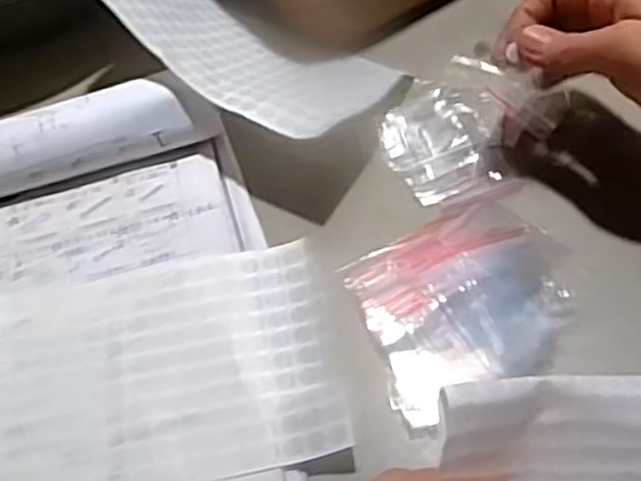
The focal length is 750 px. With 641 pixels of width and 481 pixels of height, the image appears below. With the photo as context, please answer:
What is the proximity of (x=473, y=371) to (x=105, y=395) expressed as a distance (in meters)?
0.188

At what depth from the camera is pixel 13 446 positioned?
0.393m

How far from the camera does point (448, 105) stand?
18.81 inches

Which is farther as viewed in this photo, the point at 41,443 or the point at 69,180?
the point at 69,180

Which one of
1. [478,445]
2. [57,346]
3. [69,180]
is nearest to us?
[478,445]

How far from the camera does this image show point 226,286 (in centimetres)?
42.3

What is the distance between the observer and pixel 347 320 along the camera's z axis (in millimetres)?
402

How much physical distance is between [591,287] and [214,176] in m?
0.230

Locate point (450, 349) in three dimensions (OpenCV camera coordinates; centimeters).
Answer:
(6.9, 5.8, 38.3)

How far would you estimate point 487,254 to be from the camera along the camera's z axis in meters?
0.414

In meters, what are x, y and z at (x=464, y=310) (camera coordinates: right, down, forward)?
(0.078, 0.038, 0.393)

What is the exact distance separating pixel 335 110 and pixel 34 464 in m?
0.243

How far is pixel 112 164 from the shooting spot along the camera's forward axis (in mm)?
469

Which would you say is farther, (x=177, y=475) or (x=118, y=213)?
(x=118, y=213)

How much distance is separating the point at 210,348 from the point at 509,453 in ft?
0.589

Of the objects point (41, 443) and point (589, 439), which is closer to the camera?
point (589, 439)

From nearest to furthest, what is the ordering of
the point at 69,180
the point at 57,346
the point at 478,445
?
the point at 478,445 < the point at 57,346 < the point at 69,180

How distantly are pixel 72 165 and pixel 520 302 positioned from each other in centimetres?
26.6

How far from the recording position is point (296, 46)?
1.726ft

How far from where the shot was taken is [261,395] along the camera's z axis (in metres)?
0.386

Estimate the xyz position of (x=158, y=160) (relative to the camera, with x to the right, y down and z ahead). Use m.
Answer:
(-0.092, -0.045, 0.472)

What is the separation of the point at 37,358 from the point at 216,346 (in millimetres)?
92

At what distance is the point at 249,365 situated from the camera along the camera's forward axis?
39.7cm
